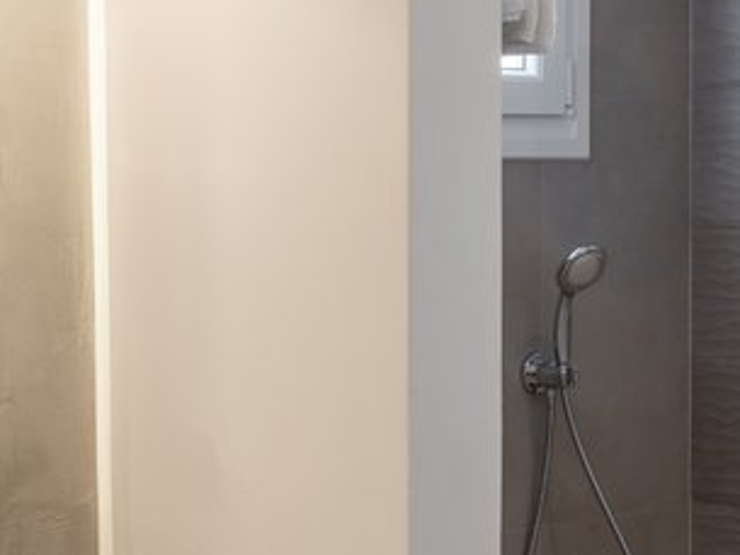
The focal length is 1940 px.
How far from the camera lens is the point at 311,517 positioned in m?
2.42

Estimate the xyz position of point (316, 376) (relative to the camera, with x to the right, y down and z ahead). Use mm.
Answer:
(-66, 122, 2394)

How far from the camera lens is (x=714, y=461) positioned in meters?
3.92

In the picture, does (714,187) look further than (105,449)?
Yes

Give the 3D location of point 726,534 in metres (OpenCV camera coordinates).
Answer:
(0.70, 0.51, 3.90)

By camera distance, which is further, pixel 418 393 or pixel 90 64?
pixel 90 64

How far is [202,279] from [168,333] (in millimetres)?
111

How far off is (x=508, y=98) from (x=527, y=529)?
0.80 m

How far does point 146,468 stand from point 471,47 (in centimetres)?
80

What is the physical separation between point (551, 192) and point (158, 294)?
1.23 meters

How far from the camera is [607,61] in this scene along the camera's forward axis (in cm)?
378

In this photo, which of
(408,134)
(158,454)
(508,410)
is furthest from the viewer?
(508,410)

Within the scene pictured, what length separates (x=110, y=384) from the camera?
2.78 metres

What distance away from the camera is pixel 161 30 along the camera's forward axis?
263 cm

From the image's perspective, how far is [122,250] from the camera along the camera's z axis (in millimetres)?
2728

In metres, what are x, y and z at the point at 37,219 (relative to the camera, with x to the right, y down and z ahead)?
(-0.47, -0.08, 2.71)

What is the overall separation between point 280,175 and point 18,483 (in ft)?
2.05

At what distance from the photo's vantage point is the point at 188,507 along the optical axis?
2629mm

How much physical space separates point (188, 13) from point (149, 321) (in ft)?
1.42

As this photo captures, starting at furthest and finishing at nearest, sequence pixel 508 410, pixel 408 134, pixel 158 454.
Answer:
pixel 508 410
pixel 158 454
pixel 408 134

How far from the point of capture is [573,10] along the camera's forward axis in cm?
371

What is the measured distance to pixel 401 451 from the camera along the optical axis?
227cm

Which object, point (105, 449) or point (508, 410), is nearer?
point (105, 449)
